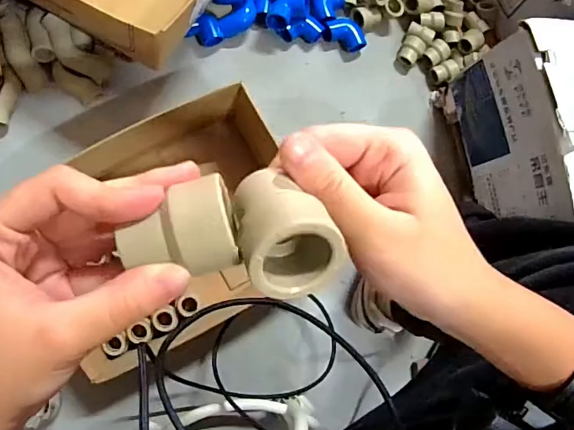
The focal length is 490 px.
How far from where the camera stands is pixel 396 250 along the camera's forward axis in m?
0.175

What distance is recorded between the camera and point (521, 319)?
186 millimetres

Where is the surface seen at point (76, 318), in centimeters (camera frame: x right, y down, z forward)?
(-6.7, 3.4, 14.3)

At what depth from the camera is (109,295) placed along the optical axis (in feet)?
0.486

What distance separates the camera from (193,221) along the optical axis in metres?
0.154

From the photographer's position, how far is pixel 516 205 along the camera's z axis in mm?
581

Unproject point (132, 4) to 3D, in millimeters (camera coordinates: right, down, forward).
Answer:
(-183, -258, 530)

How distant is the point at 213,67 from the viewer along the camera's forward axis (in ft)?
2.073

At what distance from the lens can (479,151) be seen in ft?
2.076

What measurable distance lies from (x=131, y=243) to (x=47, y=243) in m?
0.037

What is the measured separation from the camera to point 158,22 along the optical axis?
0.521 m

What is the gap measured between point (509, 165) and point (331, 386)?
38.1 cm

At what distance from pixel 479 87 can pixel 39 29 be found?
0.585 m

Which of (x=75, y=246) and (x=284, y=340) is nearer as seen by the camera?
(x=75, y=246)

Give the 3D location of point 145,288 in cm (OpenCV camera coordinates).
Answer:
(-4.6, 2.4, 15.3)

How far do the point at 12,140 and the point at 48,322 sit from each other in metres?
0.538

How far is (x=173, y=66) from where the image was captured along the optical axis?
62.2 cm

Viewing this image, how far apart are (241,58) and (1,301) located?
1.861ft

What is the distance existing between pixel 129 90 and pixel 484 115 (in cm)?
47.3
